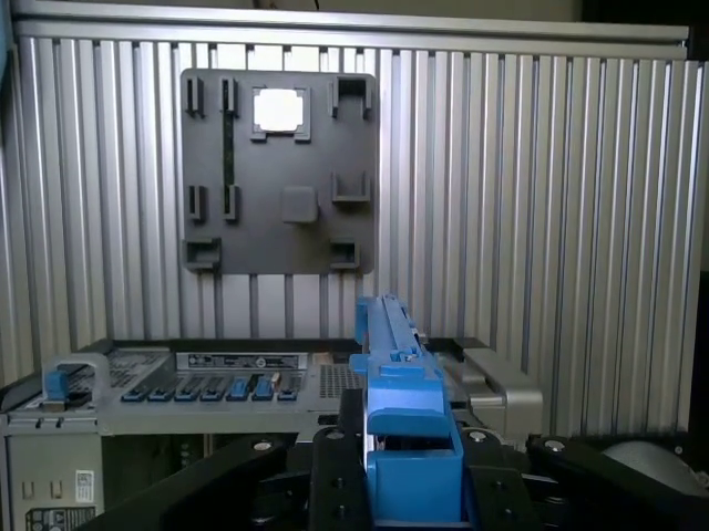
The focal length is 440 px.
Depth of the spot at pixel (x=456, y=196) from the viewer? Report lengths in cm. Somewhere near 50.5 centimeters.
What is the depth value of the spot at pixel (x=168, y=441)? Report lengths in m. Looks like 0.461 meters.
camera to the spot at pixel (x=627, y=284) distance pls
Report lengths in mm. 527 millimeters, roughly.
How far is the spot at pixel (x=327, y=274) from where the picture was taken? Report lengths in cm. About 49.6 centimeters.
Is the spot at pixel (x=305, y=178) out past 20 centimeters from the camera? Yep.
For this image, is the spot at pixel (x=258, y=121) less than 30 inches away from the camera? Yep.
